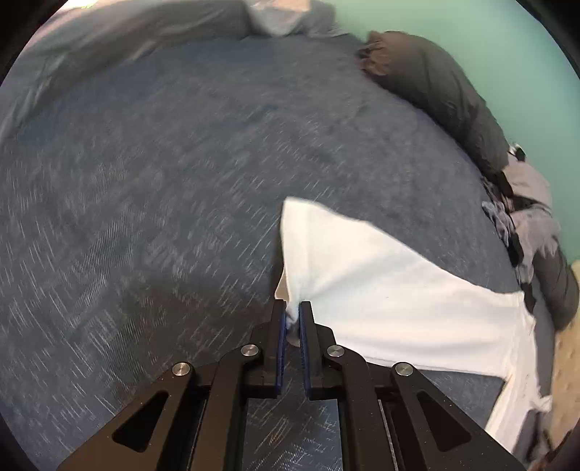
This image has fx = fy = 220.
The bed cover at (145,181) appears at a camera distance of 0.130 meters.
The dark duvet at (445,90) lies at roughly 0.370 meters from the camera.
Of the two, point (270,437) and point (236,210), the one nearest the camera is point (270,437).
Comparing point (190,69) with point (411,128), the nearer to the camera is point (190,69).
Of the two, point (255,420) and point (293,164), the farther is point (293,164).
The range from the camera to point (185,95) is 0.176 meters.
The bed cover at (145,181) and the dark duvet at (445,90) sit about 0.675 meters from each other.
